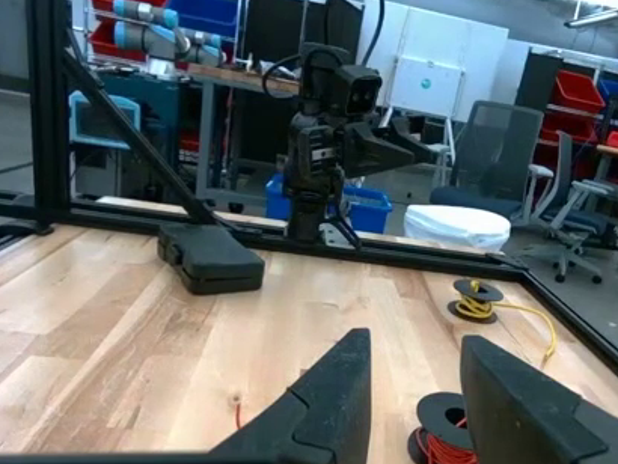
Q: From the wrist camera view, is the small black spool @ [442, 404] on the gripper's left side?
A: No.
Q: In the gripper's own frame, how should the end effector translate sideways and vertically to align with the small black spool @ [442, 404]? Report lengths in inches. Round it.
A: 2 right and 7 down
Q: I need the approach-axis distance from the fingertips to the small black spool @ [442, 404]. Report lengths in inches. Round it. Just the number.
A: 9
